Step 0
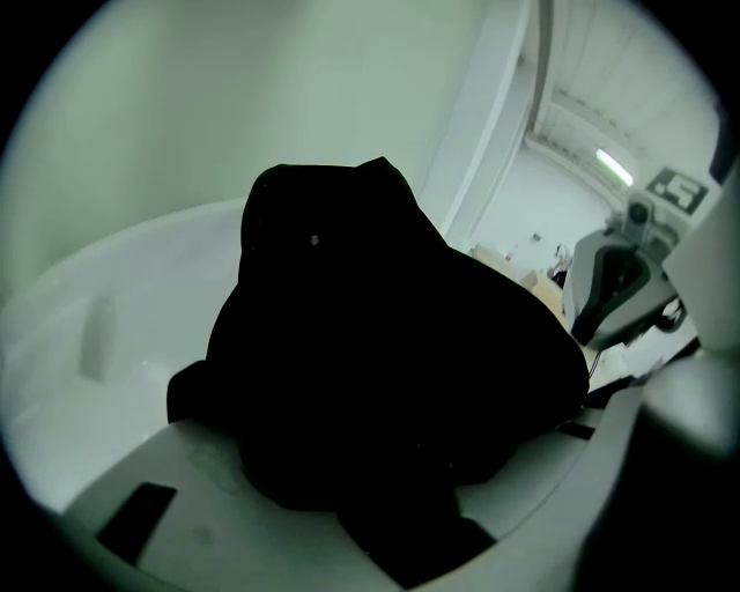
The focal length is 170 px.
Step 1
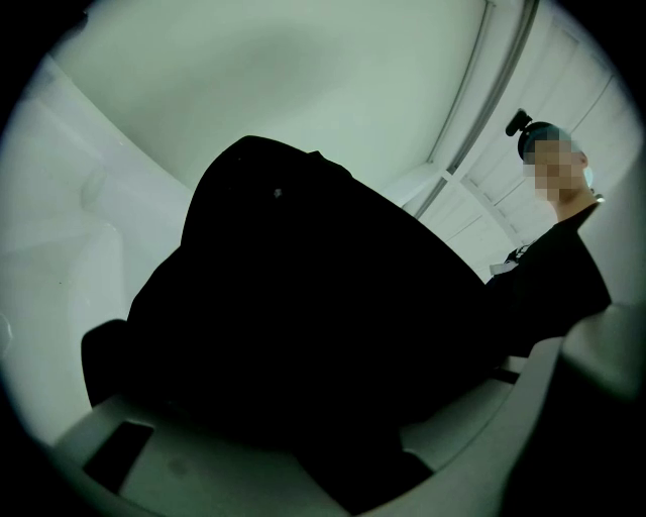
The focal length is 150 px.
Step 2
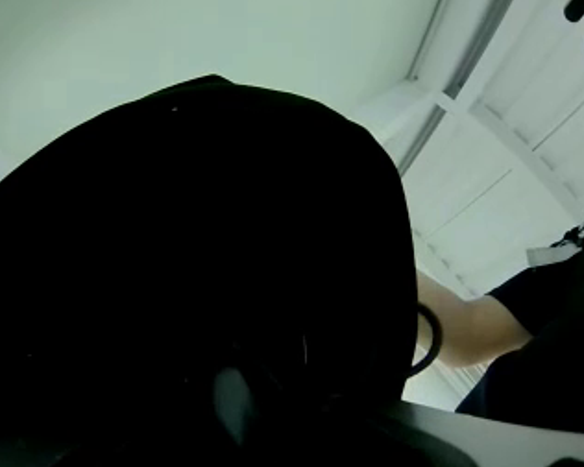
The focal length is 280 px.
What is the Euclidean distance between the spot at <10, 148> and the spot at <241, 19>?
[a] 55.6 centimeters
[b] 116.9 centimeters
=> [a] 55.6 centimeters
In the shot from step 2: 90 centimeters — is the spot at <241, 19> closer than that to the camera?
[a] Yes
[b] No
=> [a] Yes
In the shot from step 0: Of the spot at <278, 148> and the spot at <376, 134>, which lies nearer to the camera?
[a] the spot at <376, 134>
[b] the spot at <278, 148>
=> [b] the spot at <278, 148>
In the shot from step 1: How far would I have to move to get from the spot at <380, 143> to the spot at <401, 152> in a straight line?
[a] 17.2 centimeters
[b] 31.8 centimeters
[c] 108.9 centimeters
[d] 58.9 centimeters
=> [b] 31.8 centimeters
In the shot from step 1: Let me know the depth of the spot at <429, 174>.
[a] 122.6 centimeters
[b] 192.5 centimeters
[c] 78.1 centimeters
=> [a] 122.6 centimeters
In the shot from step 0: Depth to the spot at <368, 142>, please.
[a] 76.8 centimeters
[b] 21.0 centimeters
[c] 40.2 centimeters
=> [c] 40.2 centimeters
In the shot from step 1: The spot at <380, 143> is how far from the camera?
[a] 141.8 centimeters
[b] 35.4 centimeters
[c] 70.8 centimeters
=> [c] 70.8 centimeters
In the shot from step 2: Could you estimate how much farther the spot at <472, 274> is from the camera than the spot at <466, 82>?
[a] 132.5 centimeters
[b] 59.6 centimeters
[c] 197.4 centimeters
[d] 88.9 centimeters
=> [a] 132.5 centimeters
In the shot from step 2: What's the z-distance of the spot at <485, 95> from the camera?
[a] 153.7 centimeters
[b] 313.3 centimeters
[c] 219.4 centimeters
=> [a] 153.7 centimeters
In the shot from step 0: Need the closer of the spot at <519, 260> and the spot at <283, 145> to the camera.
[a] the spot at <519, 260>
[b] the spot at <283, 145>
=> [b] the spot at <283, 145>
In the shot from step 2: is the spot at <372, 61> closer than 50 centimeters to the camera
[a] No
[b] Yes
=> [a] No
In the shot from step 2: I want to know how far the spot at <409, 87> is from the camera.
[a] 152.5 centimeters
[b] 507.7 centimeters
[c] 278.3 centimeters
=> [a] 152.5 centimeters
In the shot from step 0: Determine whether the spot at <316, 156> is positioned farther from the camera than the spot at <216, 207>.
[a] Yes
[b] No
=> [a] Yes
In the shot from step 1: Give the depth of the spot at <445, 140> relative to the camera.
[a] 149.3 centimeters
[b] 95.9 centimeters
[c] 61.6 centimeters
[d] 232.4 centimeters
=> [b] 95.9 centimeters
